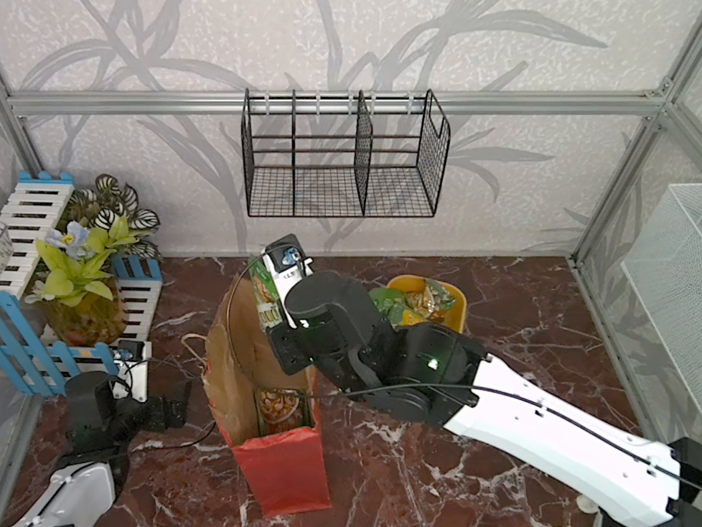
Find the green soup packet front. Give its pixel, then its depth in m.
(281, 409), 0.959 m
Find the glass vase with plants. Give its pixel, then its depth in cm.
(103, 217), 89.9 cm
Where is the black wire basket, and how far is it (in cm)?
(303, 155), 108.3 cm
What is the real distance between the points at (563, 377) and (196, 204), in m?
0.84
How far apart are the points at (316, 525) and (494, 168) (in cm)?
78.3
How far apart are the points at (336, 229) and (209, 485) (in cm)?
62.7
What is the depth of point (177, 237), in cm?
123.5
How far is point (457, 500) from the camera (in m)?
0.88
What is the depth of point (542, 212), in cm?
119.7
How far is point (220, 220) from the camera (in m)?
1.20
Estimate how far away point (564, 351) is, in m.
1.07
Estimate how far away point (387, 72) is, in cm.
95.1
